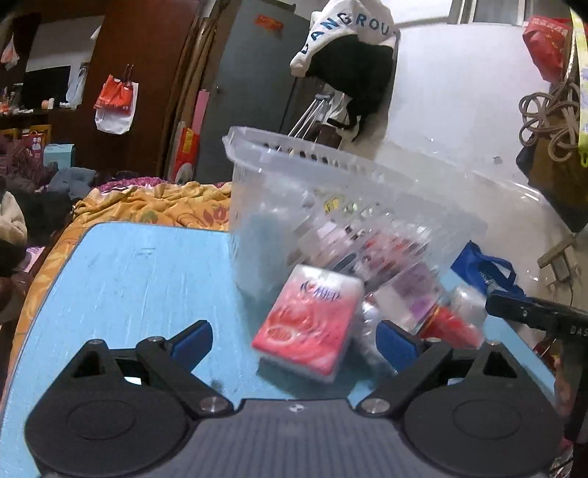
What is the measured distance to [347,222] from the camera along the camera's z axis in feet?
0.669

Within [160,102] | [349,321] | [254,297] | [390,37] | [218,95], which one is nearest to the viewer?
[349,321]

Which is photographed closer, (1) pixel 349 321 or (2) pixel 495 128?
(1) pixel 349 321

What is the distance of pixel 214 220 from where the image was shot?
86.7cm

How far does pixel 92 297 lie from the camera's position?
0.569 ft

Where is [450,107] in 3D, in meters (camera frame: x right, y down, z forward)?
(0.603, -0.591, 0.801)

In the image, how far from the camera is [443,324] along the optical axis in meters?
0.183

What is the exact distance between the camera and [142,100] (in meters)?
1.593

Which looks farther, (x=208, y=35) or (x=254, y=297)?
(x=208, y=35)

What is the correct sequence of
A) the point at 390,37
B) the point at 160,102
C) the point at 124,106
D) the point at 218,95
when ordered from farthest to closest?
the point at 218,95, the point at 160,102, the point at 124,106, the point at 390,37

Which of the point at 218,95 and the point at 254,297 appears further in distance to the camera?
the point at 218,95

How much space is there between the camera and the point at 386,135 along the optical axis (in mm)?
1140

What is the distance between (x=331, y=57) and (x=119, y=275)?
1.209 metres

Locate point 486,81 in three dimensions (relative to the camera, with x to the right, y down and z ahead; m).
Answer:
(0.688, -0.641, 0.628)

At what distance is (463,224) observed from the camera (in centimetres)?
22.8

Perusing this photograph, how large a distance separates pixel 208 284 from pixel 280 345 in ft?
0.341

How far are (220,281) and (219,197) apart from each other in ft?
2.904

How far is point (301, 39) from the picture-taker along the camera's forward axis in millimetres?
1957

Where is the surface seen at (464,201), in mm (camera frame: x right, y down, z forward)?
(576, -202, 779)

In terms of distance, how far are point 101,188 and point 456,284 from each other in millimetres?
1230

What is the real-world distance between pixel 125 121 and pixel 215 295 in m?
2.120

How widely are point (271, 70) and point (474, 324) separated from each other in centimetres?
262.4

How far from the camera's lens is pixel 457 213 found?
0.705 feet
